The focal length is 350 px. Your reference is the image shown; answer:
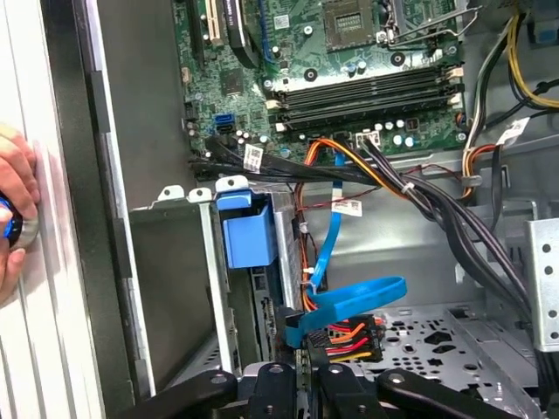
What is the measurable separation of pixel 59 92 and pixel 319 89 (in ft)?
0.658

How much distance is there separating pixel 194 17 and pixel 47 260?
305 millimetres

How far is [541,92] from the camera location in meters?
0.286

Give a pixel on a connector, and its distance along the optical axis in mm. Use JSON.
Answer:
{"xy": [373, 339], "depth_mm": 185}

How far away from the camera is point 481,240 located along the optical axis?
216mm

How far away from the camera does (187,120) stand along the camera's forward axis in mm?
319

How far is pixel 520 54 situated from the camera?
28.8 cm

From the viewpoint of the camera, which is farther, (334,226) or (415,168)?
(415,168)

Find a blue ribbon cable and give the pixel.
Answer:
(358, 298)

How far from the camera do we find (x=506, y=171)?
0.766ft

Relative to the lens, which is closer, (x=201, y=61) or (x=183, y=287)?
(x=183, y=287)

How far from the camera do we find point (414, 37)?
0.291 m

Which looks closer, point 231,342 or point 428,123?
point 231,342

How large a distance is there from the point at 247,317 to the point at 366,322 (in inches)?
2.55

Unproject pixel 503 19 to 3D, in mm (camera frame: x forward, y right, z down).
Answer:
(272, 179, -154)

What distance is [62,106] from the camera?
0.573 ft

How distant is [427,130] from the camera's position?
0.295 metres

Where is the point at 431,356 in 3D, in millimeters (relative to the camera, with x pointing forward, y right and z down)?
(247, 111, 103)

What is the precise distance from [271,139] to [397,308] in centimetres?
19.9
